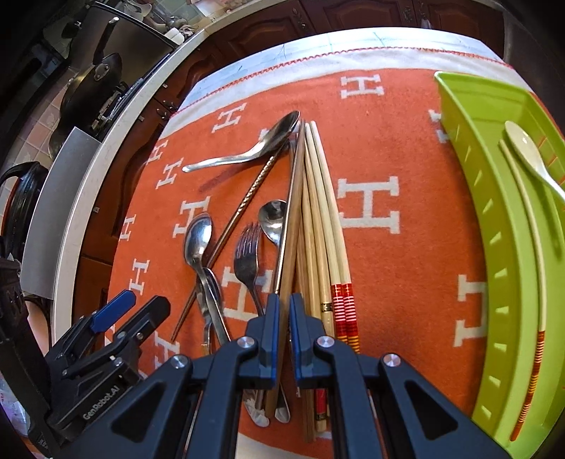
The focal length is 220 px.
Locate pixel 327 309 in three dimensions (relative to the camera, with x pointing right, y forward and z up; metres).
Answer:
(0.027, 0.126, -0.040)

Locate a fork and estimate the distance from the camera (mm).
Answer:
(247, 261), 148 mm

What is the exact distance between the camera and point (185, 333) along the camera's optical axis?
174mm

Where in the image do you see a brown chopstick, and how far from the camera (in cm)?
[293, 219], 14.9 cm

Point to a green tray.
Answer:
(494, 229)

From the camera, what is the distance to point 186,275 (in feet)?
0.63

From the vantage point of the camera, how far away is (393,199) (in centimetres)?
13.3

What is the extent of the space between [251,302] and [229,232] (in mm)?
64

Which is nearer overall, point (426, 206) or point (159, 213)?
point (426, 206)

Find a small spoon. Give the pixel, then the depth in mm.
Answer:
[274, 220], 158 mm

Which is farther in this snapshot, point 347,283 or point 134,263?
point 134,263

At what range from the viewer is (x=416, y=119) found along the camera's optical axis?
0.14m

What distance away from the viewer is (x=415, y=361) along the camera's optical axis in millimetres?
98

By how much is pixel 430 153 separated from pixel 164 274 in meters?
0.28

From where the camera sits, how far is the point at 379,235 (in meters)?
0.13

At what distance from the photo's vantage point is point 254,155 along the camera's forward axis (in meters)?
0.19

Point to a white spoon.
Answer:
(530, 155)

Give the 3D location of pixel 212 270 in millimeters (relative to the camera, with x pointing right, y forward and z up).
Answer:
(-62, 180, -24)

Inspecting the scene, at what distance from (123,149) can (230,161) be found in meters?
0.35

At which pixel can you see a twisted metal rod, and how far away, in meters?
[244,208], 0.184 meters

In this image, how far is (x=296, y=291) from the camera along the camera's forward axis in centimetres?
14.0

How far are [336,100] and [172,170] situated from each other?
9.20 inches

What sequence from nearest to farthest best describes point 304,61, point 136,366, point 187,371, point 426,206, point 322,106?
point 187,371, point 136,366, point 426,206, point 322,106, point 304,61
